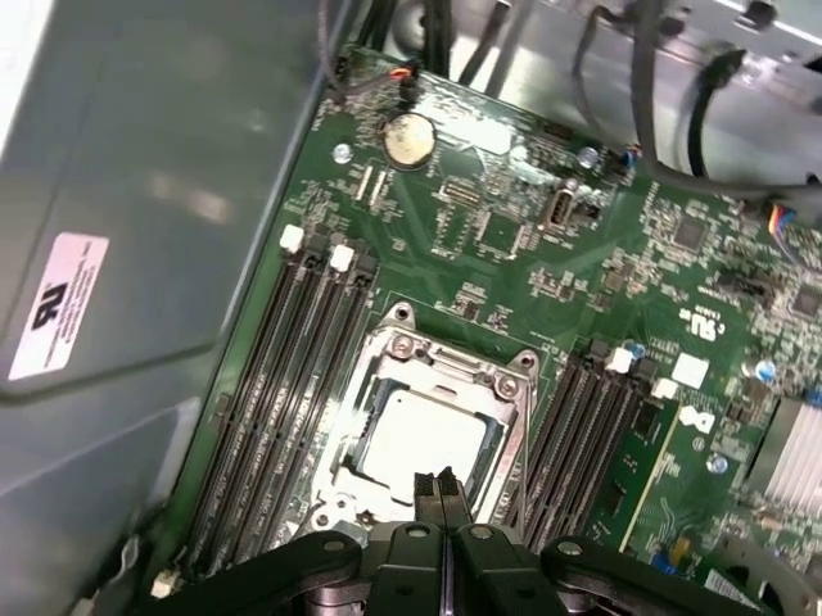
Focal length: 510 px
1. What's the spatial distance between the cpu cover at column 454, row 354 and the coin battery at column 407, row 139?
8.8 centimetres
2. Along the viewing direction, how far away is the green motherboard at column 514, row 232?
21.1 centimetres
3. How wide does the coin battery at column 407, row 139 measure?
2.1 centimetres
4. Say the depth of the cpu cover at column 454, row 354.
20.7 centimetres
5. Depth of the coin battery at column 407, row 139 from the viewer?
20.3 centimetres
